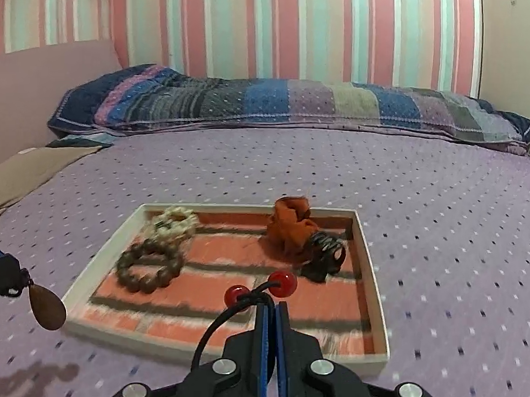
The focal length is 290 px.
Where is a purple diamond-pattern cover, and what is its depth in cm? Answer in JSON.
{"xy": [507, 294], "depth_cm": 27.8}
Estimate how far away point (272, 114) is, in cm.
93.1
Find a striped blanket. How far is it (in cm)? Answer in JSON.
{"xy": [145, 98], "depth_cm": 104.3}
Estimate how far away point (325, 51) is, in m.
1.295
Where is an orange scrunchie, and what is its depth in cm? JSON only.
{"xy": [291, 227], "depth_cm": 33.3}
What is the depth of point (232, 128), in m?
0.946
